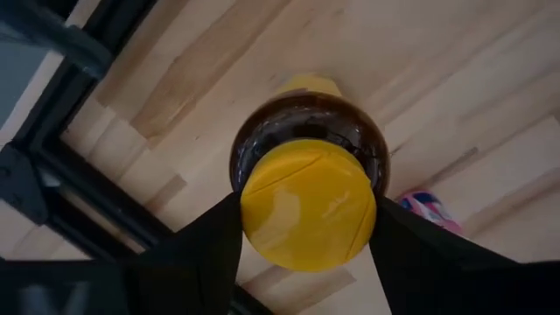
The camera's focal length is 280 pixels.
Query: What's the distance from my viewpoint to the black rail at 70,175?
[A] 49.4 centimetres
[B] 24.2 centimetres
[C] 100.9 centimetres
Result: [B]
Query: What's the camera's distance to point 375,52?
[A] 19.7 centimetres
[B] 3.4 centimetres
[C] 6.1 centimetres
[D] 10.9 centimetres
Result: [A]
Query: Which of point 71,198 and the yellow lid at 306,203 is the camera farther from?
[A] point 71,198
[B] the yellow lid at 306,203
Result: [A]
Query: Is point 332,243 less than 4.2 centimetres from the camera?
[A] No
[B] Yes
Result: [A]
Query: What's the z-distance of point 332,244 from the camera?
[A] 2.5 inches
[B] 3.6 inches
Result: [B]
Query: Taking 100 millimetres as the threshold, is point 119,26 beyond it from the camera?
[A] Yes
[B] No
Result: [A]
